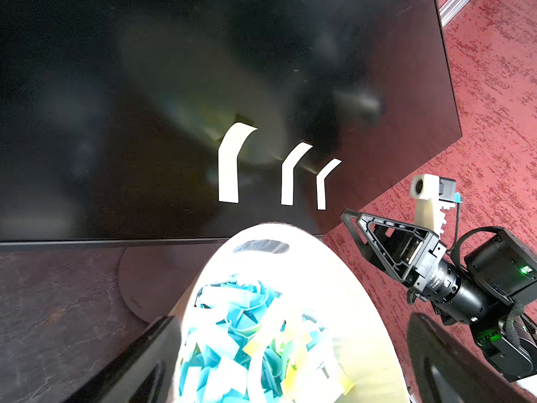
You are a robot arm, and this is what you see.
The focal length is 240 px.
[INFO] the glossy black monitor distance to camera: 13.6 cm.
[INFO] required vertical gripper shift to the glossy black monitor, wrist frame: Up 7.8 cm.
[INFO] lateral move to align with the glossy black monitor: Left 10.1 cm.
